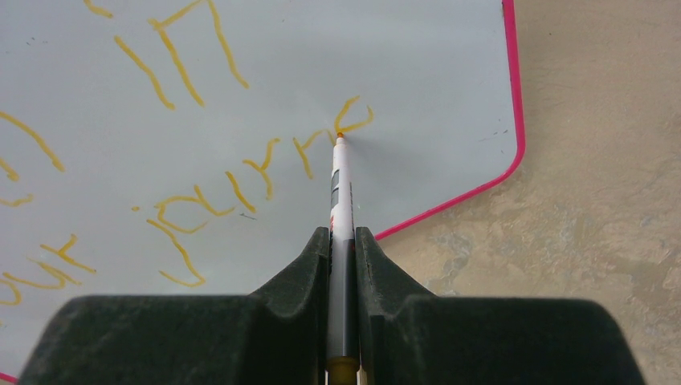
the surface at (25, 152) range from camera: 18 cm
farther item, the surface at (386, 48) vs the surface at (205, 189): the surface at (205, 189)
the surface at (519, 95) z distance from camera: 21 cm
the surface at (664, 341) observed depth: 24 cm
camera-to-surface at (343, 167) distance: 18 cm
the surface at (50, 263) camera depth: 22 cm
